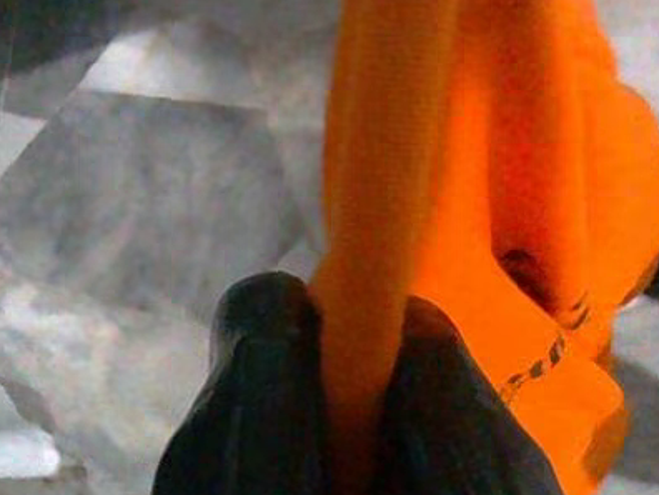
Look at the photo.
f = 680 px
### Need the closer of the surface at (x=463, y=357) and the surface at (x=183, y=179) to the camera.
The surface at (x=463, y=357)

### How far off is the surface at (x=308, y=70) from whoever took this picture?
34.6 inches

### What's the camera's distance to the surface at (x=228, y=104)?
35.3 inches

